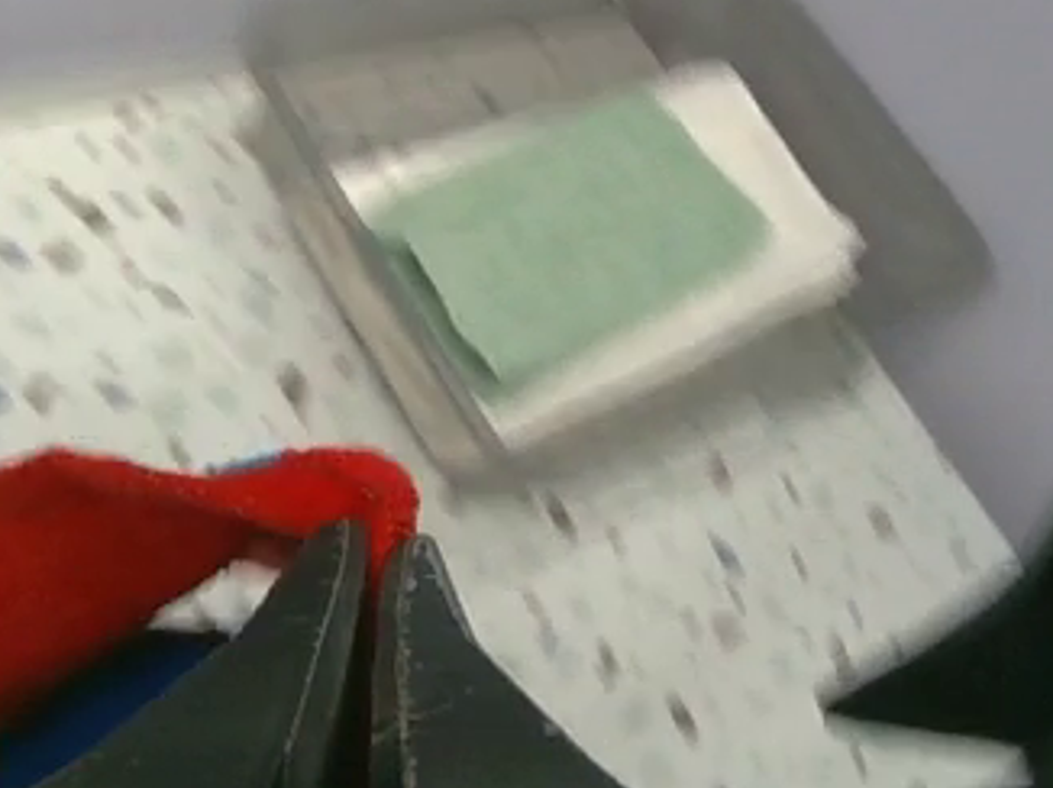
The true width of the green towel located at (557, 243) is 5.2 inches.
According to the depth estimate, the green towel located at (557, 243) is 28.5 inches from the camera.
